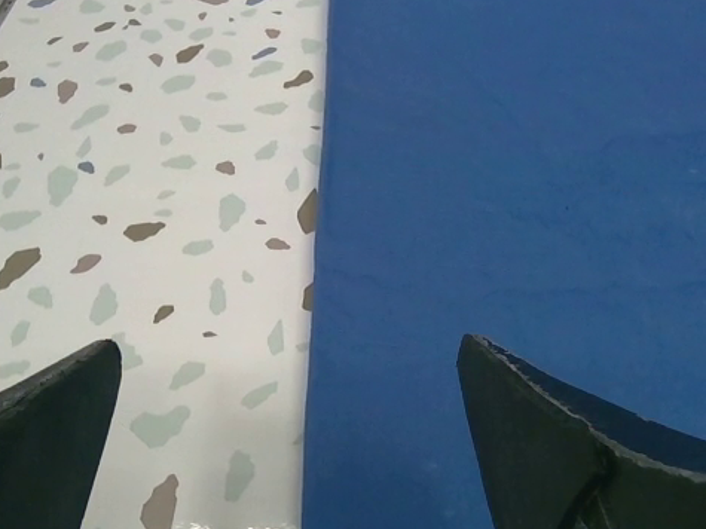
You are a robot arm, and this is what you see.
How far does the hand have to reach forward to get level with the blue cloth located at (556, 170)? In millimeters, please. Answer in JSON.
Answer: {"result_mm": 129}
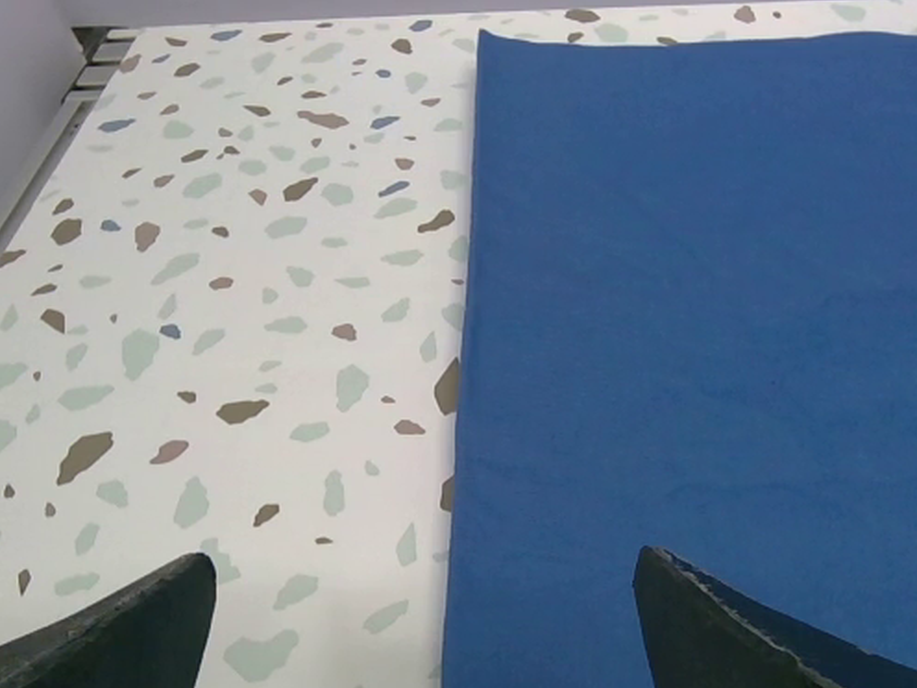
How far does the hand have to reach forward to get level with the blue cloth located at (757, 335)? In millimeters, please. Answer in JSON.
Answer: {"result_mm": 129}
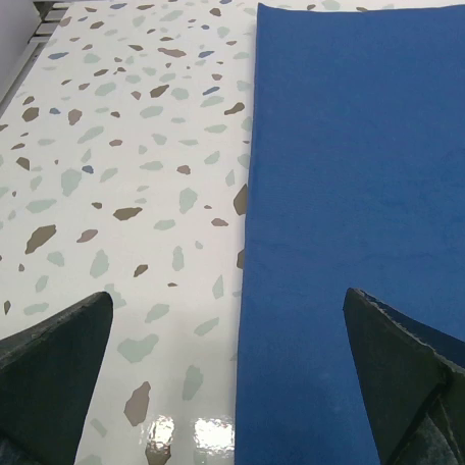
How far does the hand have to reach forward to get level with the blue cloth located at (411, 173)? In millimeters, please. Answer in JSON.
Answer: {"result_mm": 127}
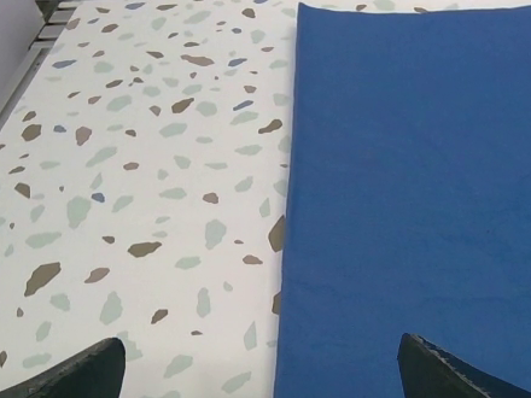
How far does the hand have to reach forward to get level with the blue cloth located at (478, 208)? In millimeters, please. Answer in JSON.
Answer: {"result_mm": 123}
